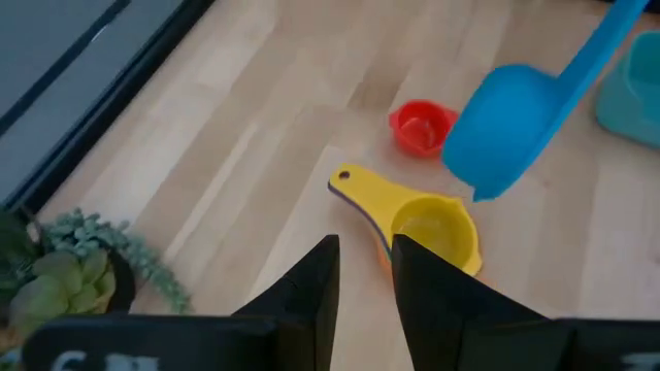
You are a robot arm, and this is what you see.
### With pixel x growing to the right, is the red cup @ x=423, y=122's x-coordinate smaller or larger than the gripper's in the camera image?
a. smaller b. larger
b

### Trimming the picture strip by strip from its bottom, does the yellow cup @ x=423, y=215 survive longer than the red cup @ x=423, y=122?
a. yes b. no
b

